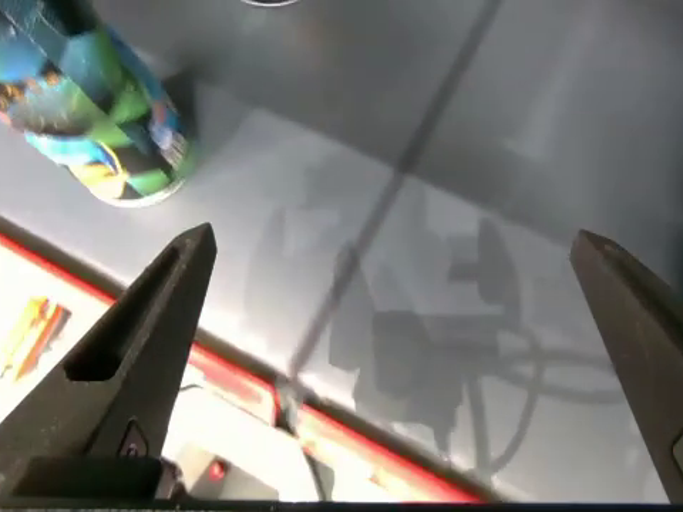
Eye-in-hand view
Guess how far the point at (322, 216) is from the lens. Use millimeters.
approx. 249 millimeters
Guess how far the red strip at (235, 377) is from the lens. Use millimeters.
approx. 237 millimeters
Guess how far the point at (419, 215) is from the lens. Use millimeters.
approx. 246 millimeters
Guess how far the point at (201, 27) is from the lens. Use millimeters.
approx. 290 millimeters
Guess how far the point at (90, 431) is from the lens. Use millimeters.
approx. 67 millimeters
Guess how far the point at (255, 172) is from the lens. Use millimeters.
approx. 260 millimeters
